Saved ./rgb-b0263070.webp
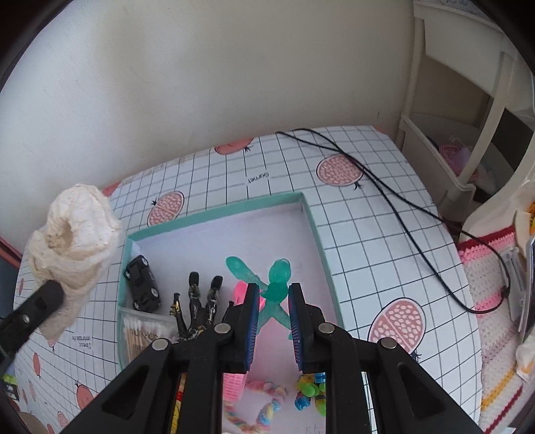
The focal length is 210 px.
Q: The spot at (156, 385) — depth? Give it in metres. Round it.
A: 0.05
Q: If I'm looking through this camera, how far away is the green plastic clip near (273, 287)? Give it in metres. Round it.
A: 0.12
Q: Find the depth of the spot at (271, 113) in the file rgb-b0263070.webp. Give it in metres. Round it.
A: 0.34
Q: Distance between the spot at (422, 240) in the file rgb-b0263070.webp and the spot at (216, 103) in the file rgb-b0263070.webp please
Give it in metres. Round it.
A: 0.39
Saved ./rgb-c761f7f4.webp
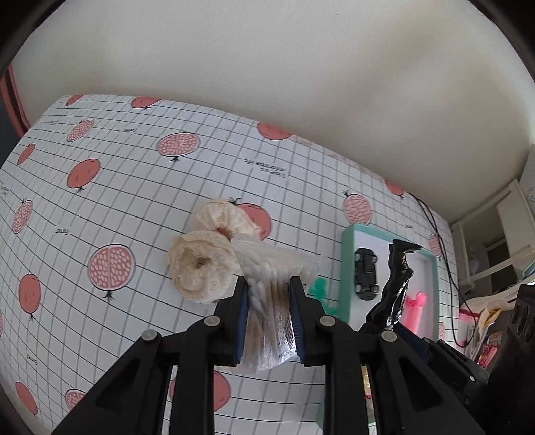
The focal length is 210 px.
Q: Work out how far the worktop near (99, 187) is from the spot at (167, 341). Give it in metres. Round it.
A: 0.29
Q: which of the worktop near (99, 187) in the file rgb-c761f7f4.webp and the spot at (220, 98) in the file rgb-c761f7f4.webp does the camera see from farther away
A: spot at (220, 98) in the file rgb-c761f7f4.webp
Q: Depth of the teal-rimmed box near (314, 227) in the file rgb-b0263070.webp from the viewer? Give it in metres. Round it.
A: 0.19
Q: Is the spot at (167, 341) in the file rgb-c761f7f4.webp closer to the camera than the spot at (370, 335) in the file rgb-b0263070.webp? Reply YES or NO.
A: YES.
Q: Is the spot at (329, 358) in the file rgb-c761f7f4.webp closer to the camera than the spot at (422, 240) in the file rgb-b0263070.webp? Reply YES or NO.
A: YES.
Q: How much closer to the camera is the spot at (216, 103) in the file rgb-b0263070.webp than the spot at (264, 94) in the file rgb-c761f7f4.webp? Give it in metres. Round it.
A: 0.05
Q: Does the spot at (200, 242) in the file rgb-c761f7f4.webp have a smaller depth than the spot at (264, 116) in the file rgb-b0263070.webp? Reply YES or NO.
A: YES.
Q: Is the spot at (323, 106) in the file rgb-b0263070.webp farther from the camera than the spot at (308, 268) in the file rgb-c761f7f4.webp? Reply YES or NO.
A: YES.
